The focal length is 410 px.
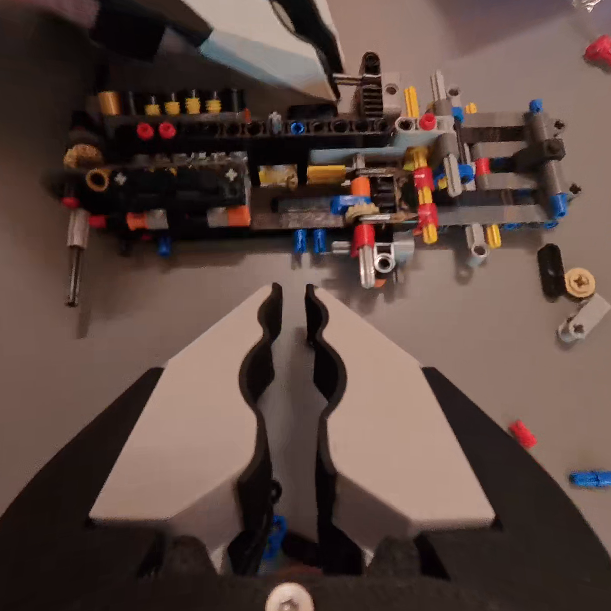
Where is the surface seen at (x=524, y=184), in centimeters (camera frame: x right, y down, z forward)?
(9.3, -5.0, 17.9)

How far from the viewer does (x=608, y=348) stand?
0.172m

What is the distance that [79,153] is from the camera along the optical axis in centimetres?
15.7

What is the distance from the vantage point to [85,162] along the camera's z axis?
0.516 feet

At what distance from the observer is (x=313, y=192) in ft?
0.603

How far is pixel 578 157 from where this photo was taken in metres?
0.197

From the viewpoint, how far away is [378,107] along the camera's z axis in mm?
176

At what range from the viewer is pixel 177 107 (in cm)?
16.1

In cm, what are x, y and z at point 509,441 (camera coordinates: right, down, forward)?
(3.8, 2.6, 7.6)

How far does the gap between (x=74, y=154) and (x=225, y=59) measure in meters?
0.068

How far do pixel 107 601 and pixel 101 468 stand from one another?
0.025 meters

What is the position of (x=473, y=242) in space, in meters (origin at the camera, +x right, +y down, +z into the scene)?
(0.069, -0.025, 0.172)

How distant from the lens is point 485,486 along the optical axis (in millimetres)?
68

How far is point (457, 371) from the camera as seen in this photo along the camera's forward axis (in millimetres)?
168
